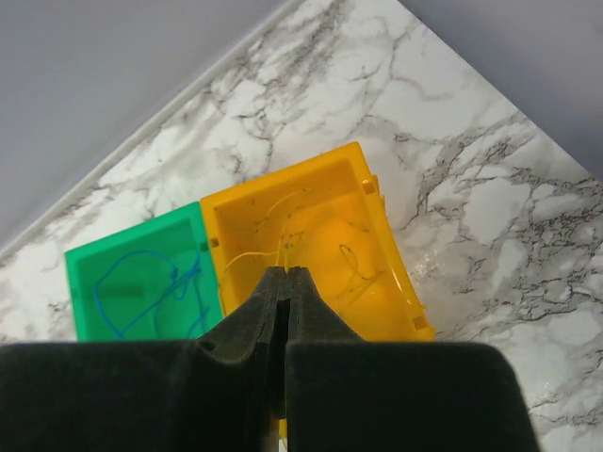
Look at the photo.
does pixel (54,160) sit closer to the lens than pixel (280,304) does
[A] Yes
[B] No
[B] No

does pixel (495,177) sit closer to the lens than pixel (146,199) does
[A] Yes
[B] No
[A] Yes

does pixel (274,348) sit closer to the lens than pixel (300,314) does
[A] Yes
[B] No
[A] Yes

